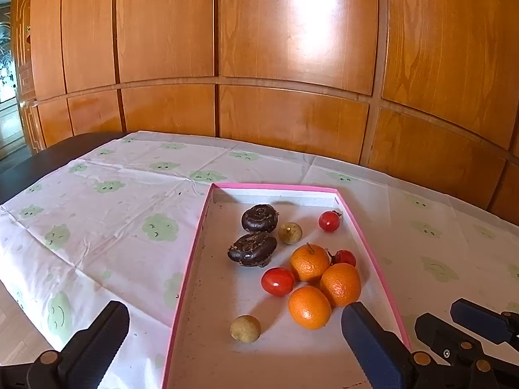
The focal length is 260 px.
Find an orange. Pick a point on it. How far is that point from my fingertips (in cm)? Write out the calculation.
Where the fingertips would meet: pixel (234, 294), depth ≈ 13.1 cm
Orange: pixel (310, 262), depth ≈ 23.4 cm
Forward = object depth - fingertip depth = 23.4 - 13.1 = 10.3 cm
Right of the fingertips ≈ 7.2 cm
Down from the fingertips ≈ -0.1 cm
Distance = sqrt(forward^2 + right^2 + down^2) = sqrt(10.3^2 + 7.2^2 + (-0.1)^2) = 12.6 cm
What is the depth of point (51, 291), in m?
0.236
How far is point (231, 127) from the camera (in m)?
0.634
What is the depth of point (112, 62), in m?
0.653
